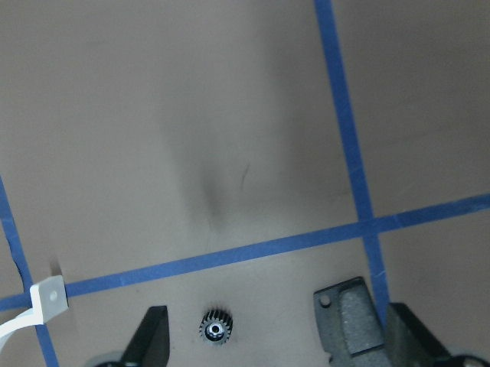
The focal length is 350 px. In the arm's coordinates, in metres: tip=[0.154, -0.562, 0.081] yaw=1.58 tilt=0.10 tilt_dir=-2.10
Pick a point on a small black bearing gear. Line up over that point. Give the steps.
Small black bearing gear: at (217, 324)
Going straight down, the gripper lands at: (276, 263)
Gap right in the picture ~ -0.041 m
Gap up in the picture ~ -0.041 m
Picture right, in the arm's axes = (cos(yaw), sin(yaw)) = (cos(1.58), sin(1.58)) = (-0.009, 1.000)
Picture up, in the arm's axes = (-sin(yaw), cos(yaw)) = (-1.000, -0.009)
Move = gap right * picture right + gap up * picture up = -0.041 * (-0.009, 1.000) + (-0.041) * (-1.000, -0.009) = (0.041, -0.041) m
New position = tip + move = (0.154, -0.562) + (0.041, -0.041) = (0.195, -0.603) m
Distance to move = sqrt(0.041**2 + (-0.041)**2) = 0.058 m
Lined up to begin with (within 0.02 m)? 0.058 >= 0.02, so no
